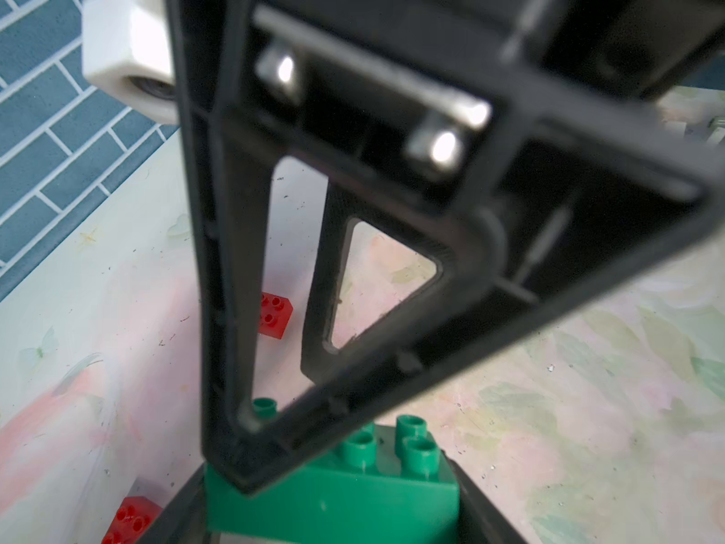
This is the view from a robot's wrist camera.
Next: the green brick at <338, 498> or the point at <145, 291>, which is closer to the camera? The green brick at <338, 498>
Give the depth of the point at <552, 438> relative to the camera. About 0.222 meters
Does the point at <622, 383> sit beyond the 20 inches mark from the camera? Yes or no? No
